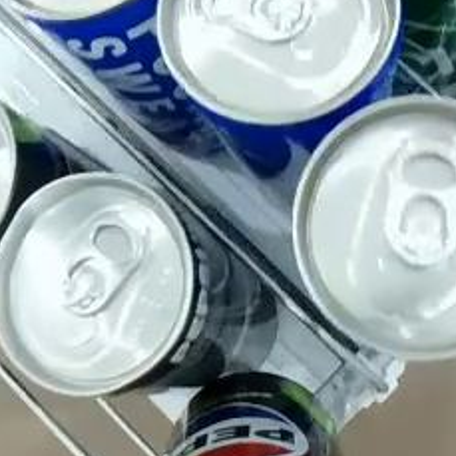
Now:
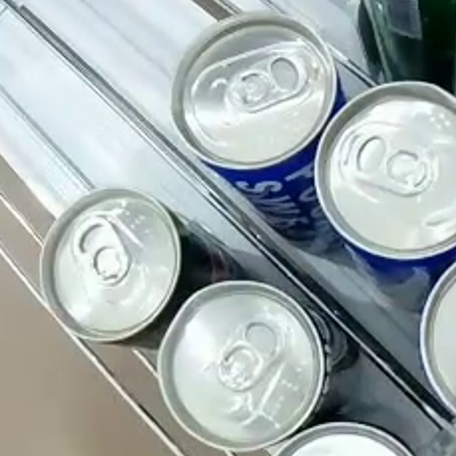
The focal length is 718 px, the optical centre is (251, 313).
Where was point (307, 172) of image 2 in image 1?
[154, 24]
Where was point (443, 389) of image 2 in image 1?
[325, 299]
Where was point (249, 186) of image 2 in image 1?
[85, 47]
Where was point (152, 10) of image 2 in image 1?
out of view
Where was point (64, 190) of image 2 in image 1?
out of view
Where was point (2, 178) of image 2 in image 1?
out of view
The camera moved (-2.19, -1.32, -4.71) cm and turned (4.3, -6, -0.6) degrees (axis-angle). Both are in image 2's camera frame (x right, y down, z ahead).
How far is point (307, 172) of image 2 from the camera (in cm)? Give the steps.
Match in image 1: (154, 24)
Lens distortion: too large to triangulate
Depth by eye: about 21.5 cm
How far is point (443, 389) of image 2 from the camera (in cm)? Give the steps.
Match in image 1: (325, 299)
Lens distortion: too large to triangulate
Depth by eye: about 18.4 cm
